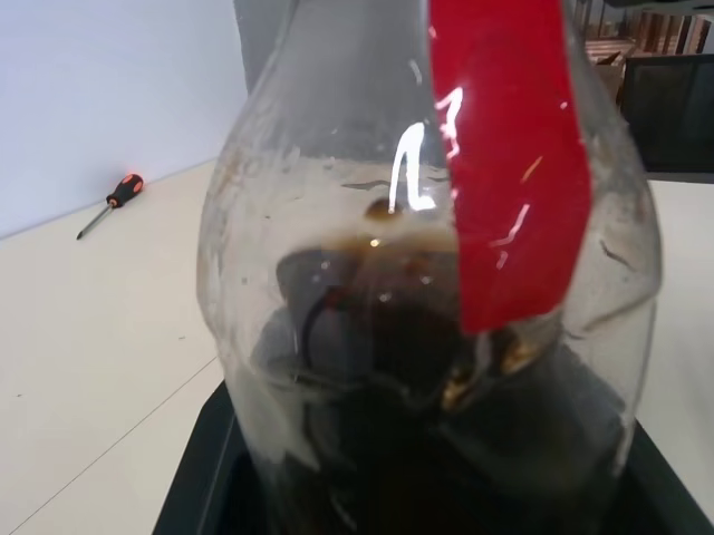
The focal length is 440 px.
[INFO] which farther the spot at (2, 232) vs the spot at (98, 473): spot at (2, 232)
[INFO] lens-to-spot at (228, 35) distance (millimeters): 754
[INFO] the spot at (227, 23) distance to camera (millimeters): 748
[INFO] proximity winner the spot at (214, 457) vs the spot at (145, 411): spot at (214, 457)
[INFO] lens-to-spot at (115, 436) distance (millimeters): 244
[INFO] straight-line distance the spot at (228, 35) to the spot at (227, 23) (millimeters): 17
